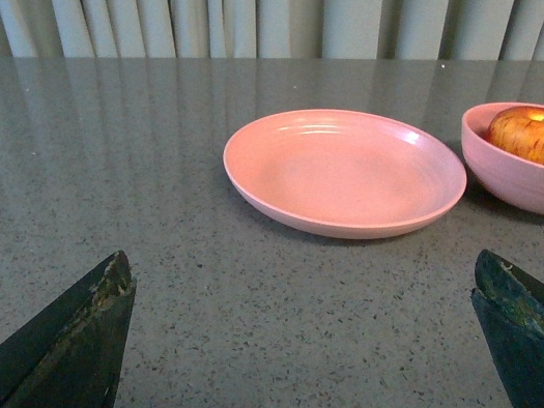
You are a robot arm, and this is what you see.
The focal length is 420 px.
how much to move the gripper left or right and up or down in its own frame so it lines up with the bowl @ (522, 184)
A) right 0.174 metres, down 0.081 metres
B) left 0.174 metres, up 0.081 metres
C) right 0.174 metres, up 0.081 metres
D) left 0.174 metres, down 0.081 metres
A
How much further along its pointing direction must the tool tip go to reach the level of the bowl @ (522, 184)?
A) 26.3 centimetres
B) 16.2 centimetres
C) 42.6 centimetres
B
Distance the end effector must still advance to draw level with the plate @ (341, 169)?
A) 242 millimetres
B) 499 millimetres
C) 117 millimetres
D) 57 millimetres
A
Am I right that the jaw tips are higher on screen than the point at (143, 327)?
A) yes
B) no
A
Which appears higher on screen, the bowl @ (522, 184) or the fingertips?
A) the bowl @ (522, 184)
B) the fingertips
A
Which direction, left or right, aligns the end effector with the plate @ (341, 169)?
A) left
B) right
B
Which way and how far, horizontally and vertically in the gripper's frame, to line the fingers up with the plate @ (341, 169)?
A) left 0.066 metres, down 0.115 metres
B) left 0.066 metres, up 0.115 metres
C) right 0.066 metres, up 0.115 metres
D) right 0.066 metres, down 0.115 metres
D
